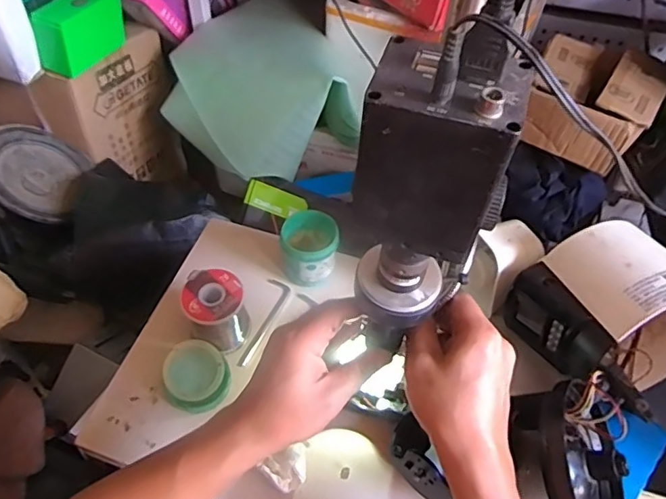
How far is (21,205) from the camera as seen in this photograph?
839mm

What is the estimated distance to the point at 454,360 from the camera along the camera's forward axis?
0.37 m

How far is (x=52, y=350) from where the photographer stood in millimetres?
968

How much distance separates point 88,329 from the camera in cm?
92.6

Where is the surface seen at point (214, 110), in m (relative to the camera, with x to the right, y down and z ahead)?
(-0.212, -0.249, 0.944)

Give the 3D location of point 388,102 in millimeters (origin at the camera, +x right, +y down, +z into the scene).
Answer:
(23, -61, 221)

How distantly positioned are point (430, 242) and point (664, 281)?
10.75 inches

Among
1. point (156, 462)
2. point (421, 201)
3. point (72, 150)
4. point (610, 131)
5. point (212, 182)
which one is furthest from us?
point (212, 182)

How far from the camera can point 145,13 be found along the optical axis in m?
1.00

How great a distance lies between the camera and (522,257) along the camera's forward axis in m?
0.52

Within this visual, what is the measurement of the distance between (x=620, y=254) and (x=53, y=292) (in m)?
0.84

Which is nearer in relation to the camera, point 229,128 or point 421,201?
point 421,201

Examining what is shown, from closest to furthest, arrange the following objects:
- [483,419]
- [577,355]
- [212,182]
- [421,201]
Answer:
[421,201] → [483,419] → [577,355] → [212,182]

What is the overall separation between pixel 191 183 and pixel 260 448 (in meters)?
0.99

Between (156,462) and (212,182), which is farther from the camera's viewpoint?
(212,182)

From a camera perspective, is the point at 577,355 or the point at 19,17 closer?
the point at 577,355

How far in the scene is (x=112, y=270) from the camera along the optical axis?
0.88 meters

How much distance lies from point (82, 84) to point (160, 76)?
7.45 inches

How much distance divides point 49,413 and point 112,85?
589 millimetres

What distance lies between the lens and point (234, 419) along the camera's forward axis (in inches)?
15.36

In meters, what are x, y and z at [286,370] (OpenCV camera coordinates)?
(-0.034, 0.088, 0.385)

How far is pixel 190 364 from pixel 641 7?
4.078 ft

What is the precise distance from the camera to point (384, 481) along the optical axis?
1.608 feet
